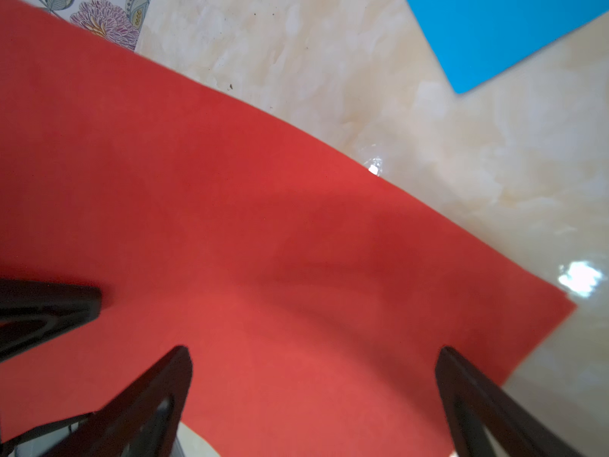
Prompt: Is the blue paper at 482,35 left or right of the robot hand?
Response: Right, as far as I can tell.

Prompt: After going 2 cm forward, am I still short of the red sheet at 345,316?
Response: yes

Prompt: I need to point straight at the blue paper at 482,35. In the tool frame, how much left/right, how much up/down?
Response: Shift 0.074 m right and 0.106 m up.

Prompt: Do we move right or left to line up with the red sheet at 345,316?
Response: I'd say right.

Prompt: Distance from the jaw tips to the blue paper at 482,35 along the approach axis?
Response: The blue paper at 482,35: 0.074 m.

